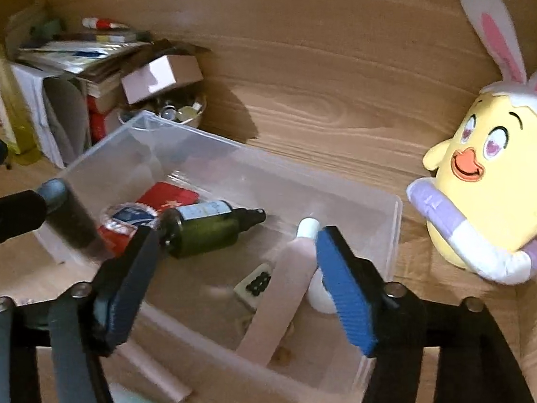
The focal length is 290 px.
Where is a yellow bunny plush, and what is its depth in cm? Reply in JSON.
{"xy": [472, 200], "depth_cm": 17.7}
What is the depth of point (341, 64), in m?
0.295
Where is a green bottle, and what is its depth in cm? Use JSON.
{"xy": [210, 225], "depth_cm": 22.2}
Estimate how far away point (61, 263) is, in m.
0.230
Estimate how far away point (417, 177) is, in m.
0.326
